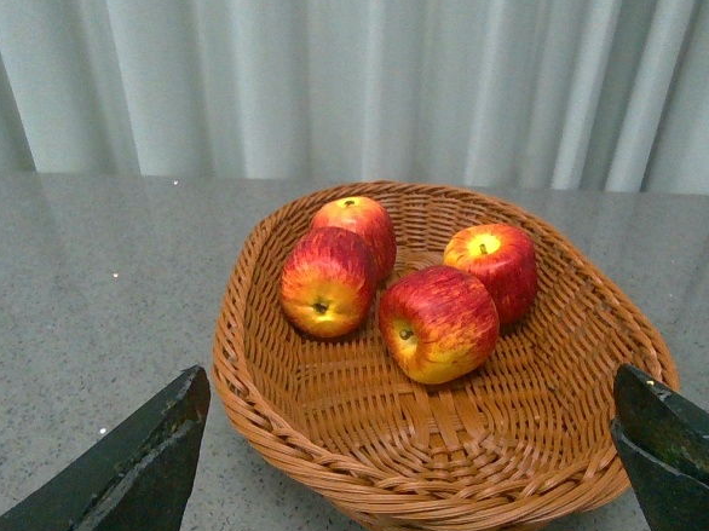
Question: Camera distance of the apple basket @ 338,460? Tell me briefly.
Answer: It's about 182 mm away.

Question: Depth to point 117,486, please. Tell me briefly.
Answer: It's 67 mm away.

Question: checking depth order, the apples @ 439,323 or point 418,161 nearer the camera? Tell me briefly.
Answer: The apples @ 439,323 is nearer.

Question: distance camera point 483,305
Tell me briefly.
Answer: About 274 mm.

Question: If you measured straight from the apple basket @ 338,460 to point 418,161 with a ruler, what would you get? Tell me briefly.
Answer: About 551 mm, straight-line.

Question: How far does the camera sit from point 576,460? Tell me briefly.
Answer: It's about 237 mm away.

